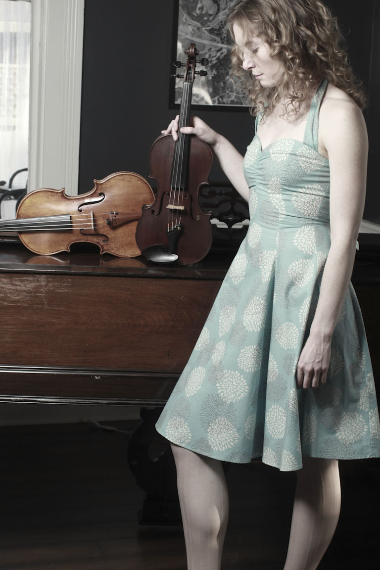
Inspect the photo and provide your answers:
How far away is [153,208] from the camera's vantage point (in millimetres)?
2125

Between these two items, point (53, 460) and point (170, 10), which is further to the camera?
point (170, 10)

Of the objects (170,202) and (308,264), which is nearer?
(308,264)

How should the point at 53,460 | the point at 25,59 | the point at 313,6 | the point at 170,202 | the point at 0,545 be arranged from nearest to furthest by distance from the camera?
1. the point at 313,6
2. the point at 170,202
3. the point at 0,545
4. the point at 53,460
5. the point at 25,59

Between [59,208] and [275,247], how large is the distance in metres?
0.66

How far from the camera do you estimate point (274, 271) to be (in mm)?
1829

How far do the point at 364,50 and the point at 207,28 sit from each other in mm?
859

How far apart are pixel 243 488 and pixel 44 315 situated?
1.37 metres

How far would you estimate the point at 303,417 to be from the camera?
1834 millimetres

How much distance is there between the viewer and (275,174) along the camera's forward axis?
1.81 metres

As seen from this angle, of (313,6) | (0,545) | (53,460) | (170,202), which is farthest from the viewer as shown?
(53,460)

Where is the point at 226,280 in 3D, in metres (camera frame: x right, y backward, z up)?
(0.09, -1.90, 0.01)

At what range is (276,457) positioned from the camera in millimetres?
1790

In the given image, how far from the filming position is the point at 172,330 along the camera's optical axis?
6.78ft

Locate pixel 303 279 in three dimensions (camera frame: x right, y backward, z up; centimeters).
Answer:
(26, -180, 1)

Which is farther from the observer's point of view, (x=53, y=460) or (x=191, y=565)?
(x=53, y=460)

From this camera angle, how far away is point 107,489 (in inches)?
118

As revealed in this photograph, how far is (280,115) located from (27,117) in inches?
97.7

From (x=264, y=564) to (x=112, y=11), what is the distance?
279 cm

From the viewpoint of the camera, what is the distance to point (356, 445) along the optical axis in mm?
1842

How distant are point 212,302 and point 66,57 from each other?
231 cm

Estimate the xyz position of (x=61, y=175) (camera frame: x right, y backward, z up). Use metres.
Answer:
(-0.65, -4.01, 0.55)

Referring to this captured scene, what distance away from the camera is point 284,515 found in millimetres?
2818
